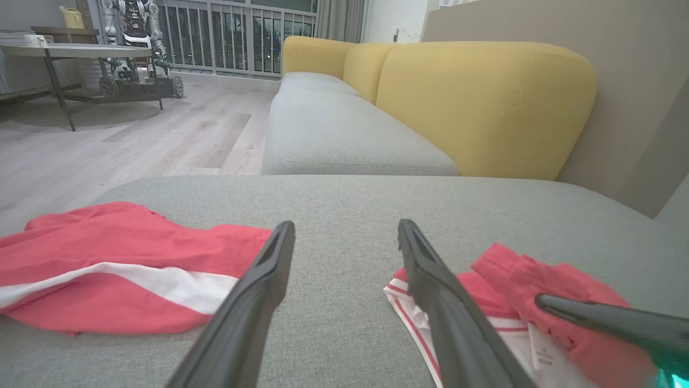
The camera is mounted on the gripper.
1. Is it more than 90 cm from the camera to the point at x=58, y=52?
yes
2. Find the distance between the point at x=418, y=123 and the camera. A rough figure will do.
109 cm or so.
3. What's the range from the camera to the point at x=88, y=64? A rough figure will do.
Maybe 244 cm.
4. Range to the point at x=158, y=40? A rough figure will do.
About 242 cm from the camera.
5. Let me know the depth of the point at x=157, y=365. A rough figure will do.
It's roughly 19 cm from the lens.
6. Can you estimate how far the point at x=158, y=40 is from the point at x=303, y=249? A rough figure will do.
roughly 307 cm
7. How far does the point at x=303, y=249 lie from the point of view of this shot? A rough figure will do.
30 cm or so.
